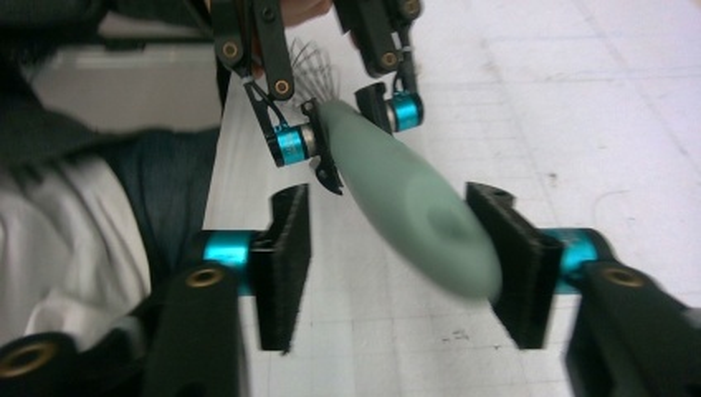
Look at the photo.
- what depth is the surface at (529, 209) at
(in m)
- 0.257 meters.
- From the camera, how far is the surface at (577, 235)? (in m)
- 0.075 meters.
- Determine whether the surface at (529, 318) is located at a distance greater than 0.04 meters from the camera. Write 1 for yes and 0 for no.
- 1
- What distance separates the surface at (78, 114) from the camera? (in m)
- 1.135 meters.
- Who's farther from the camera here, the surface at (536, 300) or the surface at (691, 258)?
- The surface at (691, 258).
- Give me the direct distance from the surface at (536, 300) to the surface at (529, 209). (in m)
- 0.209 meters.
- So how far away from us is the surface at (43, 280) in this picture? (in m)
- 0.271 meters.
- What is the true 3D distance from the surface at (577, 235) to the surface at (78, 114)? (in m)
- 1.425 meters.
